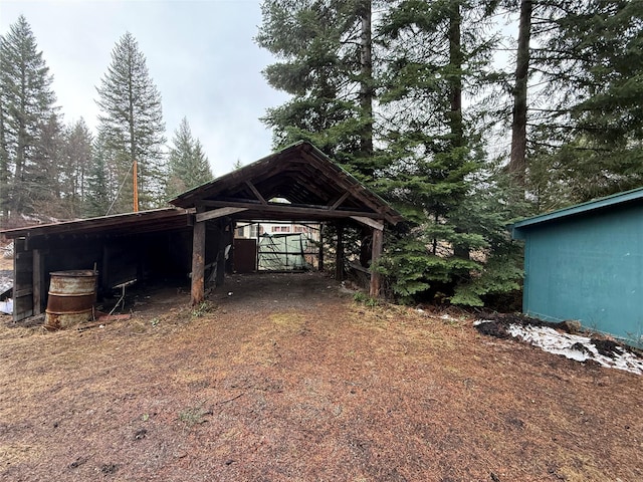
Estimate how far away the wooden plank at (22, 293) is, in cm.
483.6
